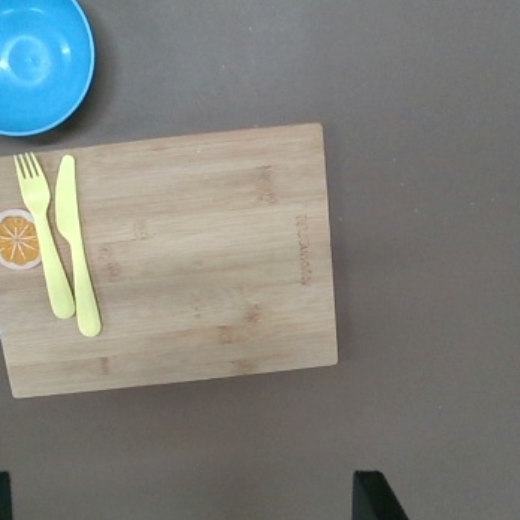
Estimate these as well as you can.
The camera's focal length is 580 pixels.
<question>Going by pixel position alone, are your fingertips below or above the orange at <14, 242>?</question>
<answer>below</answer>
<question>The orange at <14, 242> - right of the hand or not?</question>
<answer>no</answer>
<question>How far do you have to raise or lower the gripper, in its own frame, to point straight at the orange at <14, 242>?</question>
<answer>0.050 metres up</answer>
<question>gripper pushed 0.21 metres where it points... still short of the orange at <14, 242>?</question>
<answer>yes</answer>
